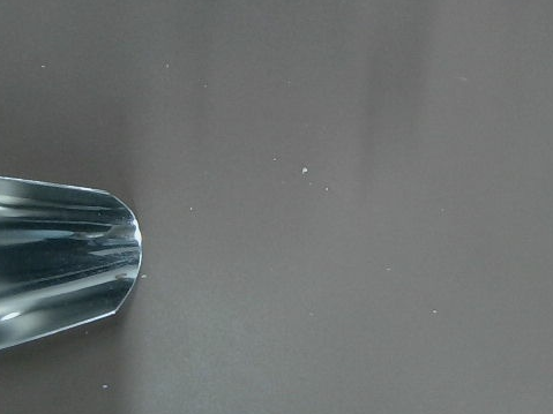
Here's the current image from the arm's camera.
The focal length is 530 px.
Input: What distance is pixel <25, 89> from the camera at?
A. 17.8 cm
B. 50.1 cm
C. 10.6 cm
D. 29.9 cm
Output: D
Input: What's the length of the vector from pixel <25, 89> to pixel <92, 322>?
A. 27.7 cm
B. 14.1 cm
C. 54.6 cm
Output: B
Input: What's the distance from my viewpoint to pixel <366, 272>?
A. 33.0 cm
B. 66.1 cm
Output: A
